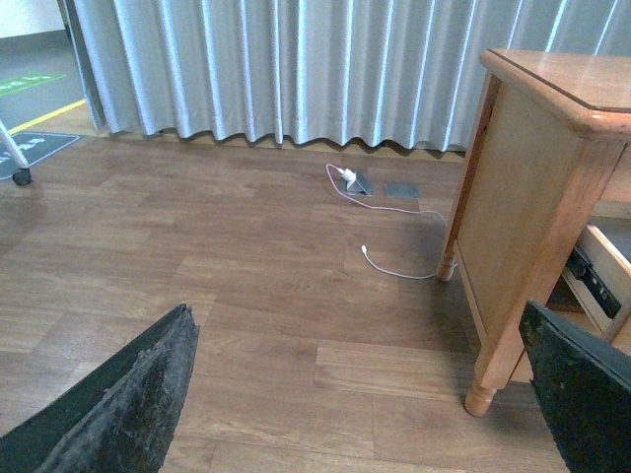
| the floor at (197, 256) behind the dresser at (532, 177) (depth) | 544 mm |
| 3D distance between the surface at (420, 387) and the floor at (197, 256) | 641 mm |
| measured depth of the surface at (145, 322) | 843 mm |
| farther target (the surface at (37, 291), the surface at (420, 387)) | the surface at (37, 291) |
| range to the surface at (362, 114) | 1657 mm |
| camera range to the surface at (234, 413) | 668 mm |
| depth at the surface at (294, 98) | 1593 mm |
